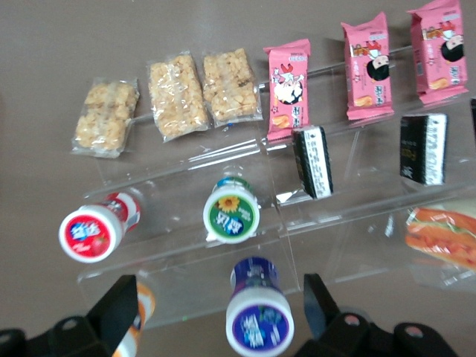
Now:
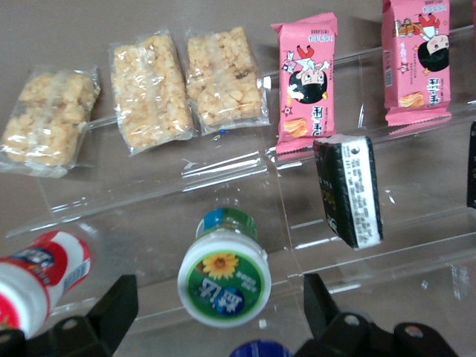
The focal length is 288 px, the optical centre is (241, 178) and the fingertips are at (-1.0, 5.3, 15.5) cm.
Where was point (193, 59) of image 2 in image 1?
[207, 72]
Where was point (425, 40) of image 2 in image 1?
[371, 59]
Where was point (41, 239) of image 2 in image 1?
[110, 197]
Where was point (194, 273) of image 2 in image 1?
[213, 208]
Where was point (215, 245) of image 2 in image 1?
[225, 191]
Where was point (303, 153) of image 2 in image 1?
[286, 139]
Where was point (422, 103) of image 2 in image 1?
[371, 103]
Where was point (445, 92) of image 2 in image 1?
[387, 95]
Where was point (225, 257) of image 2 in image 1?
[231, 199]
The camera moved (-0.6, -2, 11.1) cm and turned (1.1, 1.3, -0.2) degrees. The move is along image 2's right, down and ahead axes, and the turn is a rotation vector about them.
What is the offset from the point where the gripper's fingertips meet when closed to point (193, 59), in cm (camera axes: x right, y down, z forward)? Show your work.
In image 1: (207, 72)
Lens distortion: small
Without the rotation = (207, 72) rotated by (-1.1, -1.3, 0.2) degrees = (201, 78)
Disparity in y = 78 - 59 = 19 px
Pixels from centre = 78 - 178 = -100 px
Depth = (focal length * move down - pixels from centre * move ahead) / disparity = (288 * (-2) - (-100) * 11.1) / 19 = (-576 - (-1110)) / 19 = 534 / 19 = 28.1 cm
Right of the camera ≈ -4.8 cm
Down from the camera ≈ -11.8 cm
Offset = (right, down, depth) - fingertips = (-4.8, -11.8, 28.1) - (-1.0, 5.3, 15.5) = (-3.8, -17.1, 12.6) cm
Is that point where the fingertips would close? no
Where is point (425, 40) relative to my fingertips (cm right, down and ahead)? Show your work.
In image 1: (371, 59)
Lens distortion: small
Without the rotation = (371, 59) rotated by (-1.1, -1.3, 0.2) degrees = (363, 67)
Disparity in x = 363 - 425 = -62 px
Pixels from centre = 363 - 241 = 122 px
Depth = (focal length * move right - pixels from centre * move ahead) / disparity = (288 * (-0.6) - 122 * 11.1) / (-62) = (-172.8 - 1354.2) / (-62) = -1527 / (-62) = 24.6 cm
Right of the camera ≈ 16.0 cm
Down from the camera ≈ -12.0 cm
Offset = (right, down, depth) - fingertips = (16.0, -12.0, 24.6) - (-1.0, 5.3, 15.5) = (17.0, -17.3, 9.1) cm
Is that point where the fingertips would close? no
